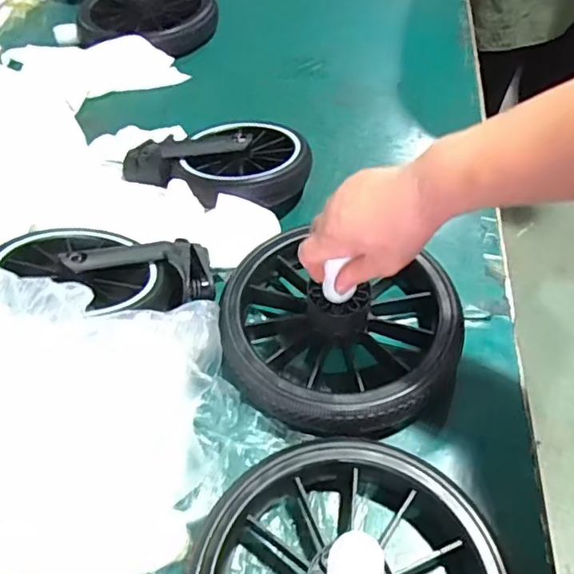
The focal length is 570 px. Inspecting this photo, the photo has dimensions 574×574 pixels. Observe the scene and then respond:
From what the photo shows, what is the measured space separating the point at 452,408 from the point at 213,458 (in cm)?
21.5

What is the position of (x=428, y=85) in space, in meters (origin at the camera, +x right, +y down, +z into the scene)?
(0.200, -0.284, 0.807)

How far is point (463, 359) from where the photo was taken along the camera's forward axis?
0.535 meters

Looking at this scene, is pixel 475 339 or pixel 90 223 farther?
pixel 90 223

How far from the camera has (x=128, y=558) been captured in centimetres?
43.8

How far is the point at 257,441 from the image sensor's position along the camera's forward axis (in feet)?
1.636

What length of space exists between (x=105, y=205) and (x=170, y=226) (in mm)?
95

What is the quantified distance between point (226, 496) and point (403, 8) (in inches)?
32.21

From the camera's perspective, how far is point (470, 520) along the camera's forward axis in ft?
1.377

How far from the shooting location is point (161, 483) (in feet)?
1.545

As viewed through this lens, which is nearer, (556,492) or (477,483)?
(477,483)

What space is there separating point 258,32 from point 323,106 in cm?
22.0

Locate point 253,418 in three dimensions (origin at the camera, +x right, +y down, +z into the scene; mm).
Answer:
(-29, 115, 500)

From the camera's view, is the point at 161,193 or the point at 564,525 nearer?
the point at 161,193

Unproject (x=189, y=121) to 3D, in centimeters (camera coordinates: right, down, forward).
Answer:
(-13.8, -23.3, 80.8)

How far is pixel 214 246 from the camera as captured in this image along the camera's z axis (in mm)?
644

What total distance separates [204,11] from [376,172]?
1.976ft

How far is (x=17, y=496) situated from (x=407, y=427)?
33.0cm

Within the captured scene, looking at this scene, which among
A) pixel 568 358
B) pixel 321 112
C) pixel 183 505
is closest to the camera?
pixel 183 505

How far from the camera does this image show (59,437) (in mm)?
489

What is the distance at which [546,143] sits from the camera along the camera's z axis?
344 millimetres

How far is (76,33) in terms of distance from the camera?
0.875 meters

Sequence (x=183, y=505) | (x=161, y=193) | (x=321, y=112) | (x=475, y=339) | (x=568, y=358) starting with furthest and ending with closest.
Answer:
(x=568, y=358) → (x=321, y=112) → (x=161, y=193) → (x=475, y=339) → (x=183, y=505)
